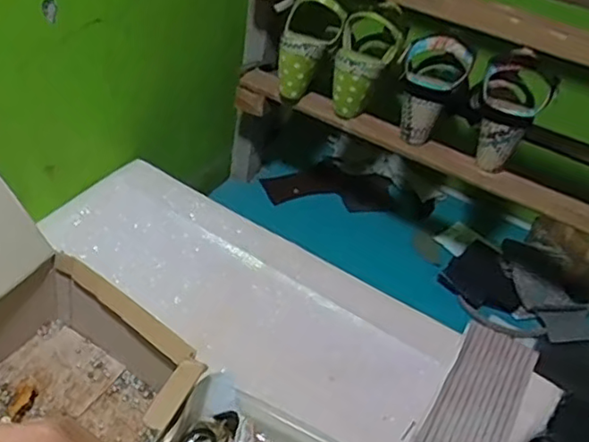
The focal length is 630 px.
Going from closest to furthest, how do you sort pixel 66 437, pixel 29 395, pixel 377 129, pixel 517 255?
pixel 66 437
pixel 29 395
pixel 377 129
pixel 517 255

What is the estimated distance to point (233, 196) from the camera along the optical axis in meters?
1.131

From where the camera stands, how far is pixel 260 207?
112.3 centimetres

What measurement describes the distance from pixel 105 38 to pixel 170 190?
0.217 m

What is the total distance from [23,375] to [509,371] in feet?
1.717

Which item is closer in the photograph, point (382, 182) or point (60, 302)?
point (60, 302)

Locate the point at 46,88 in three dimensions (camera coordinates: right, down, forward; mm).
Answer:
(-292, -156, 706)

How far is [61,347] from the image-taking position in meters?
0.652

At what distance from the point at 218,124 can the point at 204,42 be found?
0.538 feet

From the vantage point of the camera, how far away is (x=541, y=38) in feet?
2.343

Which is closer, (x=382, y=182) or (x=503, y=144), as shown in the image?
(x=503, y=144)

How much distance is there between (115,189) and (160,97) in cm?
24.4

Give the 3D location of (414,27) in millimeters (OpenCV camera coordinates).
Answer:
(152, -249, 824)

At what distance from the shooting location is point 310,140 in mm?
1238

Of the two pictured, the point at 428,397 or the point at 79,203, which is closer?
the point at 428,397

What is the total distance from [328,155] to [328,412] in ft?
2.162

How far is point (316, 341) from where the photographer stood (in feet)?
2.385

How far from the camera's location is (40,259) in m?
0.603

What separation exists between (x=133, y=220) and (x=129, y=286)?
0.118 m

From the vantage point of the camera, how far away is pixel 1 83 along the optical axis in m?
0.673

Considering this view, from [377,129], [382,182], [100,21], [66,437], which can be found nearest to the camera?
[66,437]

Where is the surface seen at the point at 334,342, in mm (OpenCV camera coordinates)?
(44, 139, 728)

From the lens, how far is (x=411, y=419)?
0.672 metres
